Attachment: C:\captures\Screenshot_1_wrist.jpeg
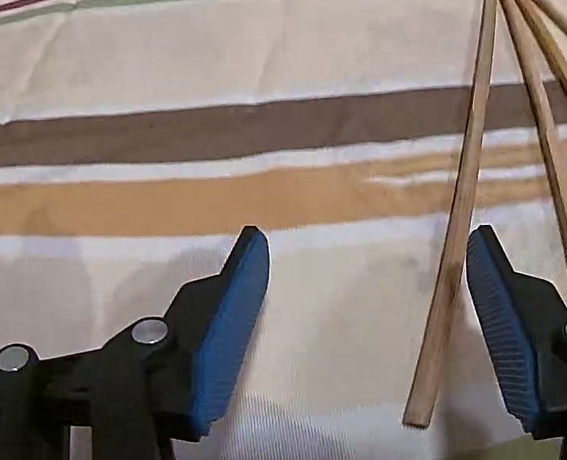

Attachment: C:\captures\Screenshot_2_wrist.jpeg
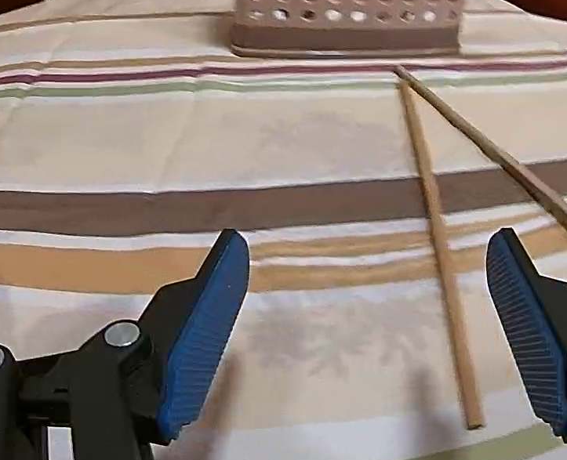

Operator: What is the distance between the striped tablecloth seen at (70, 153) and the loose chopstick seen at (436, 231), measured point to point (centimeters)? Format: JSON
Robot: {"result_cm": 20.1}
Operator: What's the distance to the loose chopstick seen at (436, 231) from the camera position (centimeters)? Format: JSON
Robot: {"result_cm": 21.3}
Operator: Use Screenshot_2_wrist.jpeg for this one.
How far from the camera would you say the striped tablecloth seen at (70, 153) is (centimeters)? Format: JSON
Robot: {"result_cm": 25.6}
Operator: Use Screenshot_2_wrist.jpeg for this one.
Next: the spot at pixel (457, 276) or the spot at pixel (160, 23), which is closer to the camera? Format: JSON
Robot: {"result": "spot at pixel (457, 276)"}
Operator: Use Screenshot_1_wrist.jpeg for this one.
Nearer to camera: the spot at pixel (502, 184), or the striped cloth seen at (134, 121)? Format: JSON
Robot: {"result": "spot at pixel (502, 184)"}
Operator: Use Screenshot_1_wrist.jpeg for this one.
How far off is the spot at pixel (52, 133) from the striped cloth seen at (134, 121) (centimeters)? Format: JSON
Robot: {"result_cm": 3.8}
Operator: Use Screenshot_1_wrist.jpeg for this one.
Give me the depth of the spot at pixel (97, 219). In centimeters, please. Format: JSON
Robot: {"result_cm": 15.9}
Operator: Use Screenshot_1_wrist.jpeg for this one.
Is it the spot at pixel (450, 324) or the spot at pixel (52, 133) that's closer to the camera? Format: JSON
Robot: {"result": "spot at pixel (450, 324)"}
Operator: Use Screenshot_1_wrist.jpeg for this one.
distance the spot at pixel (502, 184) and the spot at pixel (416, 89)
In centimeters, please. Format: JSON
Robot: {"result_cm": 5.8}
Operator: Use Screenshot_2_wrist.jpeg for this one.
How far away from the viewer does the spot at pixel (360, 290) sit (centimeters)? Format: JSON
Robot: {"result_cm": 19.6}
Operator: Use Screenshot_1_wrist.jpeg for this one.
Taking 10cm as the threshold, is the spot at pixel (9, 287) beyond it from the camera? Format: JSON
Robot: {"result": true}
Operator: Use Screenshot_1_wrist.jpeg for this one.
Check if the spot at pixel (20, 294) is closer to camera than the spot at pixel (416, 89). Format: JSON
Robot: {"result": true}
